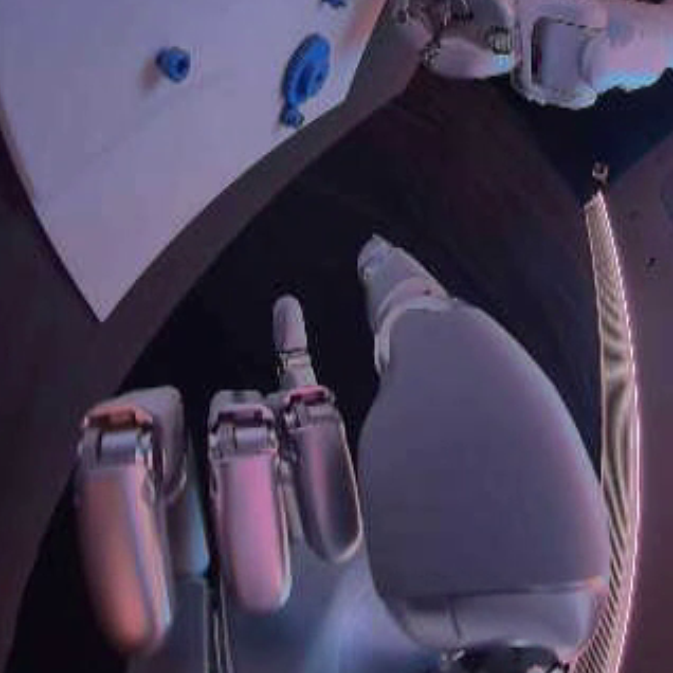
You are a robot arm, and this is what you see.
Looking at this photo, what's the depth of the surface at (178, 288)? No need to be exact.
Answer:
Approximately 0.30 m
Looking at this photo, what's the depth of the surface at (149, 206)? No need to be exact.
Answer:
Approximately 0.18 m
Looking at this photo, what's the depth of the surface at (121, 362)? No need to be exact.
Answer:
Approximately 0.25 m
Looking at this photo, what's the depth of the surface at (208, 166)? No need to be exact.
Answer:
Approximately 0.21 m
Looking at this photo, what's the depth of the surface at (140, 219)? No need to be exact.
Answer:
Approximately 0.17 m
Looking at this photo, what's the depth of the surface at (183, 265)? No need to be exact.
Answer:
Approximately 0.29 m
